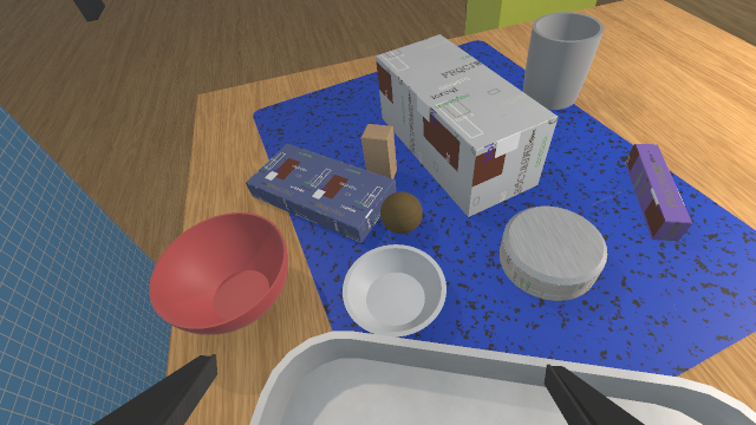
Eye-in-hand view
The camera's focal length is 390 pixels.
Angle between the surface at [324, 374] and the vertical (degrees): 90
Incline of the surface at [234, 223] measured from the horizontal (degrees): 78
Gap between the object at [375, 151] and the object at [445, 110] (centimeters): 3
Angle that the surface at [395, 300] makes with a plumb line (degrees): 90
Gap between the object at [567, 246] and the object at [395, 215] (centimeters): 8
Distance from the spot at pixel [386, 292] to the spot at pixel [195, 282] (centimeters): 18
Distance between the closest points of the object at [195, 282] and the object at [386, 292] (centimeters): 5
